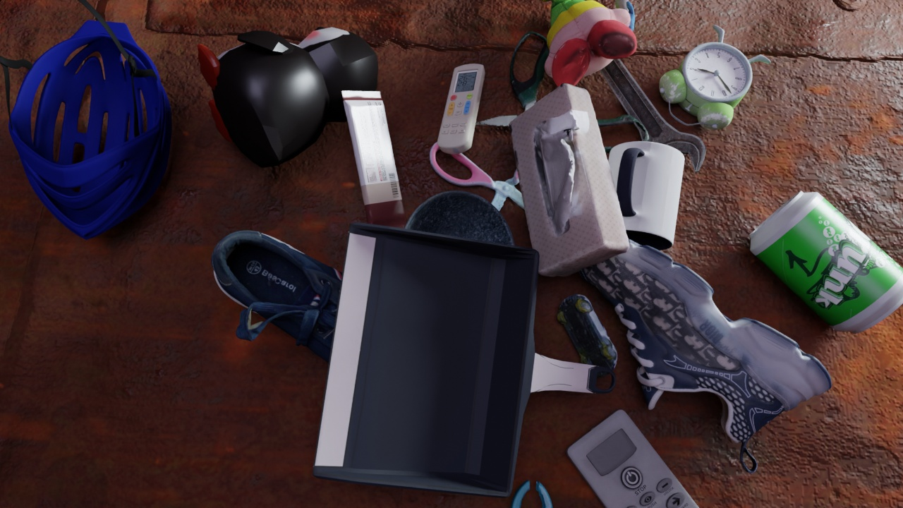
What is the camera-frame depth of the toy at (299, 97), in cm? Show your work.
Edge pixels: (201, 72), (377, 72)
Physical span across the view ≈ 19.6 cm
Apparent span = 377 − 201 = 176 px
Focal length ≈ 650 px
Depth = focal length × physical span ÷ apparent span = 650 × 19.6 ÷ 176 = 72.4 cm
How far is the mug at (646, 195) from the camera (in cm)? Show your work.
Edge pixels: (646, 140), (646, 245)
Physical span across the view ≈ 11.0 cm
Apparent span = 245 − 140 = 105 px
Depth = focal length × physical span ÷ apparent span = 650 × 11.0 ÷ 105 = 68.1 cm
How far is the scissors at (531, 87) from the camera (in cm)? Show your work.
Edge pixels: (480, 121), (649, 138)
Physical span across the view ≈ 20.0 cm
Apparent span = √((649 − 480)² + (138 − 121)²) = 170 px
Depth = focal length × physical span ÷ apparent span = 650 × 20.0 ÷ 170 = 76.5 cm
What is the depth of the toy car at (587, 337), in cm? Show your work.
Edge pixels: (571, 295), (612, 371)
Physical span across the view ≈ 9.0 cm
Apparent span = √((612 − 571)² + (371 − 295)²) = 86 px
Depth = focal length × physical span ÷ apparent span = 650 × 9.0 ÷ 86 = 68.0 cm
